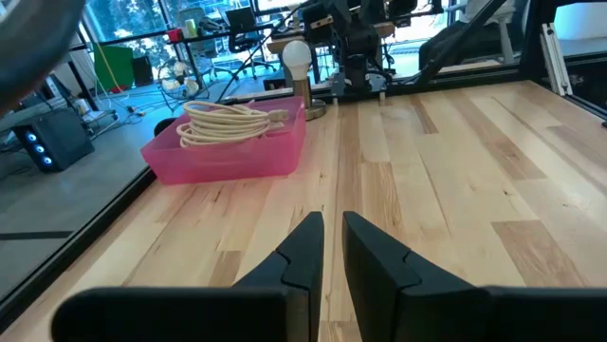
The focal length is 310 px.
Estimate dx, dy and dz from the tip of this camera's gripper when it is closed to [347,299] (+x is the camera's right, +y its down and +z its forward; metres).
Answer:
(0.028, 0.094, 0.166)

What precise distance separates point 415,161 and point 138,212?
0.423 meters

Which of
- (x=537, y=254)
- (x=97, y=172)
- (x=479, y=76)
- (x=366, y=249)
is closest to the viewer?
(x=366, y=249)

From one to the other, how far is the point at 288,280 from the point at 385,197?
35.0cm

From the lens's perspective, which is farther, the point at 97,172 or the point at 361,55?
the point at 97,172

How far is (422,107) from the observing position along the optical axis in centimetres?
62.3

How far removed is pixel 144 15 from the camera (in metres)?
4.180

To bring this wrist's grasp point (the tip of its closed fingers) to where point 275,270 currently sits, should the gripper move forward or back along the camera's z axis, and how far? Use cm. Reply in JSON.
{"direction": "back", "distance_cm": 4.5}

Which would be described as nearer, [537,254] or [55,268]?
[537,254]

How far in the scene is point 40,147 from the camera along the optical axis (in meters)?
2.881

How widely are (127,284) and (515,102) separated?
0.683 metres

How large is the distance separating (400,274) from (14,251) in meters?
2.694

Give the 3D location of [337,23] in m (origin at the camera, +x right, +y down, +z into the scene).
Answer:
(0.057, -0.273, 0.555)

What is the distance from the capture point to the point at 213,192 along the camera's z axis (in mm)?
476

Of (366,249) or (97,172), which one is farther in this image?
(97,172)

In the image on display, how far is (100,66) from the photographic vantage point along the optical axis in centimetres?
431.5

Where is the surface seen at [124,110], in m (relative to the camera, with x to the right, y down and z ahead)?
(-2.517, -0.882, 4.244)

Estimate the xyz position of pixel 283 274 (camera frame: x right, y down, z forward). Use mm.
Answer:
(-5, 21, 63)

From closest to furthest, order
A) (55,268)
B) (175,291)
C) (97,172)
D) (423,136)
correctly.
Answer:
(175,291) → (55,268) → (423,136) → (97,172)

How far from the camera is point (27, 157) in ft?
10.698

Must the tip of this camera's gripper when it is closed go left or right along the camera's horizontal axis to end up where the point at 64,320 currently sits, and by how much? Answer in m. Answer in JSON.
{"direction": "left", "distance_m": 0.039}

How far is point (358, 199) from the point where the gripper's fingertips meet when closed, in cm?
29.4

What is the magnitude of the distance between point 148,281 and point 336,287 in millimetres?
208

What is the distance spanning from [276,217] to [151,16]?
4.849 m

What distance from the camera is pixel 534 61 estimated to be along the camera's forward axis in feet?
2.057

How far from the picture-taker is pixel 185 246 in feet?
1.240

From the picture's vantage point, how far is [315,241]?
0.263 feet
